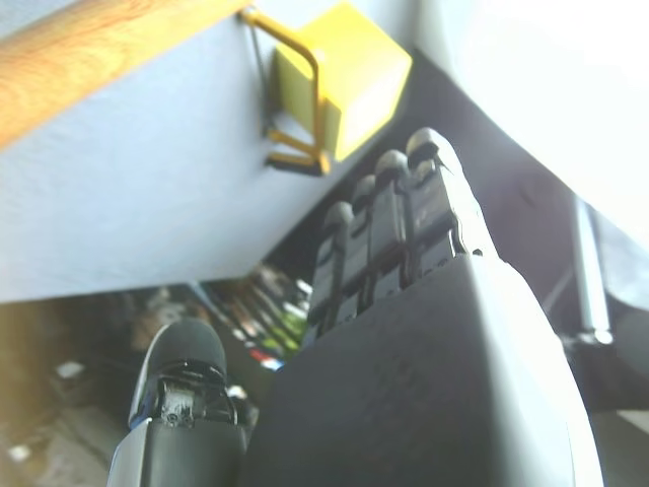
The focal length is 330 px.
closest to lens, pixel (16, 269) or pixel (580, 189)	Pixel (16, 269)
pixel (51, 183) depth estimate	26.1 centimetres
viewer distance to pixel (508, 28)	42.5 centimetres
